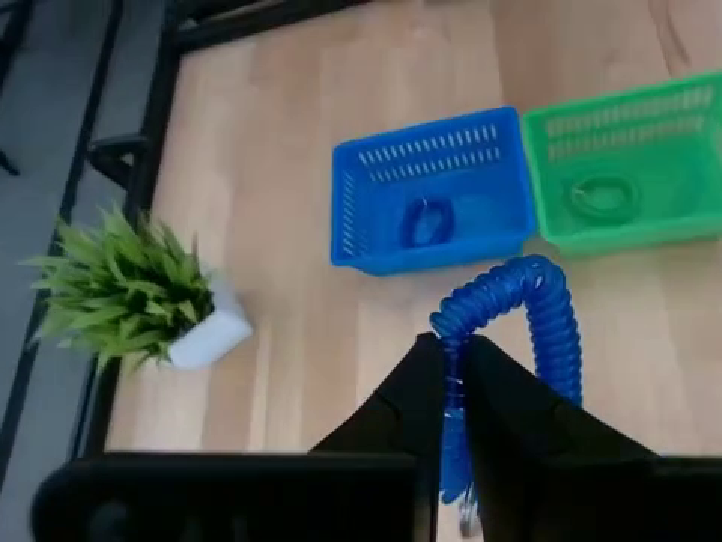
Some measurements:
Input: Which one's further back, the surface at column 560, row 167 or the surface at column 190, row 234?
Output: surface at column 190, row 234
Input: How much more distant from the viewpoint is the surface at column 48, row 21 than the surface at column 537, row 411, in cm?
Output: 246.7
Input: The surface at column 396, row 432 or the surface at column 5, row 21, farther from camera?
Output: surface at column 5, row 21
